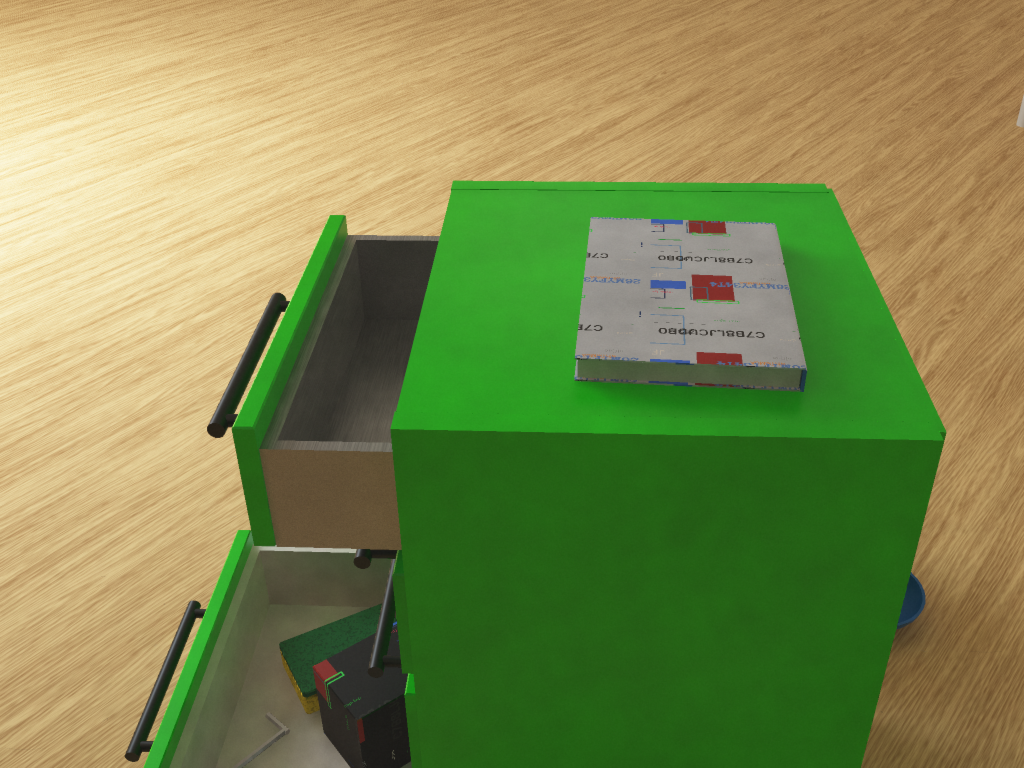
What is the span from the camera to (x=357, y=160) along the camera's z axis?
2194mm

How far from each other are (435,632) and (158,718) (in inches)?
21.52

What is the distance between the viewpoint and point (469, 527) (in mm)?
565

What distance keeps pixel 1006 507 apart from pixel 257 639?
86.8 centimetres

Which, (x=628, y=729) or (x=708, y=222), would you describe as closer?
(x=628, y=729)

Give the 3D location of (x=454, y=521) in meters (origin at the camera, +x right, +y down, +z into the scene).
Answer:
(-0.030, 0.071, 0.563)

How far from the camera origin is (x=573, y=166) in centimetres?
215.1

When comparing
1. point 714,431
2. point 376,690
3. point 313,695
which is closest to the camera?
point 714,431

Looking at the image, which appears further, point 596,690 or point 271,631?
point 271,631

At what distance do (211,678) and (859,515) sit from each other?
0.524 meters

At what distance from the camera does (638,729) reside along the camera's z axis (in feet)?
2.119

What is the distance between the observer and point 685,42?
9.310 feet

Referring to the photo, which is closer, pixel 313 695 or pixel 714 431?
pixel 714 431

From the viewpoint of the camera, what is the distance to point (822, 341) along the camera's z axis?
23.46 inches

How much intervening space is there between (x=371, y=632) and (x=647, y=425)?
476 mm

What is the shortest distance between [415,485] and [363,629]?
1.366ft

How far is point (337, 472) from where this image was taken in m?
0.581

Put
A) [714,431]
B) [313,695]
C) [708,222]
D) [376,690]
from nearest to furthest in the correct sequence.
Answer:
1. [714,431]
2. [708,222]
3. [376,690]
4. [313,695]

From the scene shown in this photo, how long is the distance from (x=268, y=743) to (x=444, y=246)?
0.432 metres

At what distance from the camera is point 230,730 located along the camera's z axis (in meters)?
0.876

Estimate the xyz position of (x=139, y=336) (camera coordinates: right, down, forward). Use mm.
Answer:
(-558, -71, 1627)

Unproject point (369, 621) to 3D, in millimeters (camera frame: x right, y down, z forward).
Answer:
(-123, 205, 936)

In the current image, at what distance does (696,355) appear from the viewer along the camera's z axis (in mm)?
559
